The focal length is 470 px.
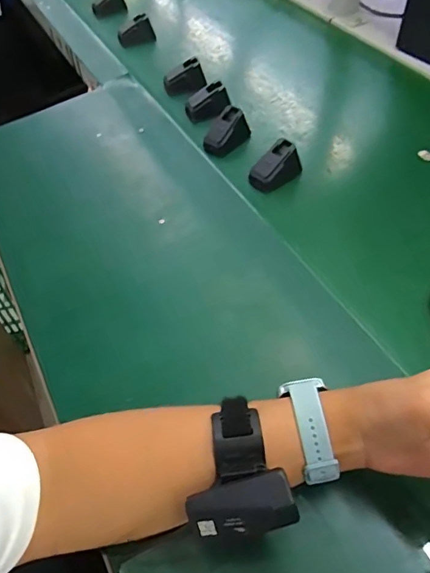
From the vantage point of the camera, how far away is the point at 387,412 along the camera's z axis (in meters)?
0.304

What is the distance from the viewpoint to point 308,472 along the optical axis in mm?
335

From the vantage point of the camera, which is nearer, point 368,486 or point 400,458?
point 400,458

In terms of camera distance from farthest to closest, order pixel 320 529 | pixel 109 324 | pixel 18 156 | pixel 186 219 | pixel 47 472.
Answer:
pixel 18 156, pixel 186 219, pixel 109 324, pixel 320 529, pixel 47 472

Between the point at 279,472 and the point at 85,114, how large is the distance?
2.112 feet

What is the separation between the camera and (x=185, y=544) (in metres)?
0.374

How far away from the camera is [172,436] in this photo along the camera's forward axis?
34.0 centimetres

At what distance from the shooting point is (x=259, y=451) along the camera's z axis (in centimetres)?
32.8

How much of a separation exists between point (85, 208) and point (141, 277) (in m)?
0.169

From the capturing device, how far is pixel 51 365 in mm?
479

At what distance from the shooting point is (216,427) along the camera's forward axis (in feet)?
1.107

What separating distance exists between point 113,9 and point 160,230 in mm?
665

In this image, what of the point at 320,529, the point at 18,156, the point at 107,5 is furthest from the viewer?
the point at 107,5

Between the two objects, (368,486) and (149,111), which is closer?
(368,486)

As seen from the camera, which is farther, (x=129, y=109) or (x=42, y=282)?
(x=129, y=109)

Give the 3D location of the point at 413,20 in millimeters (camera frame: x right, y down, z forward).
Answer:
(341, -457, 811)

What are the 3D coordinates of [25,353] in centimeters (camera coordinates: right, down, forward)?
(-54.6, 19.2, 134.8)

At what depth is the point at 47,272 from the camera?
21.59 inches

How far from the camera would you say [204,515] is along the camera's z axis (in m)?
0.302

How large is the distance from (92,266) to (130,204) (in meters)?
0.107

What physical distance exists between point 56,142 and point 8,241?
0.204 m

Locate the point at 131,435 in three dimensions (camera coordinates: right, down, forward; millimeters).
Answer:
(-62, 110, 344)

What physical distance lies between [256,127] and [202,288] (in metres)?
0.312
